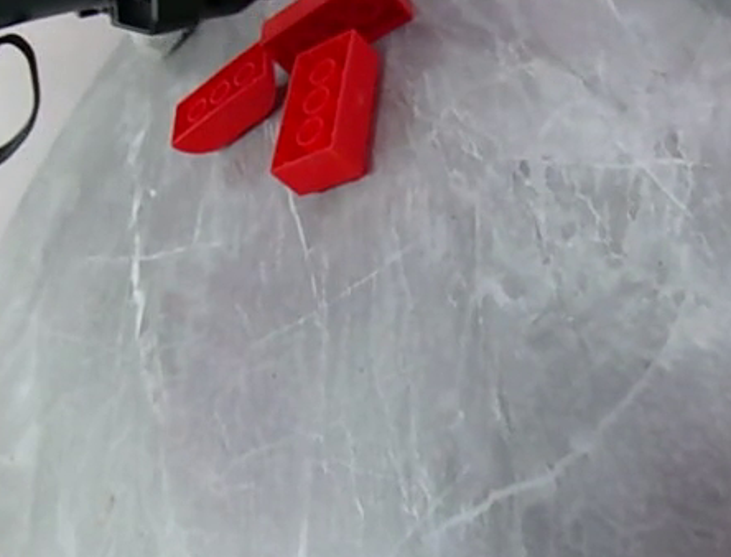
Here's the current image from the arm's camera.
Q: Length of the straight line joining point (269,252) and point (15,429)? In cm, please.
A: ~21.8 cm.
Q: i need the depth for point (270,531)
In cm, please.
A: ~22.0 cm.
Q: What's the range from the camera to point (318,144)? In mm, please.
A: ~258 mm.
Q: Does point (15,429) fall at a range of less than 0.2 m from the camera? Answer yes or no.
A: No.
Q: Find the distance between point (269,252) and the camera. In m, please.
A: ~0.280 m.
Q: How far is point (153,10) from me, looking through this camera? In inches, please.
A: ~5.1 in.
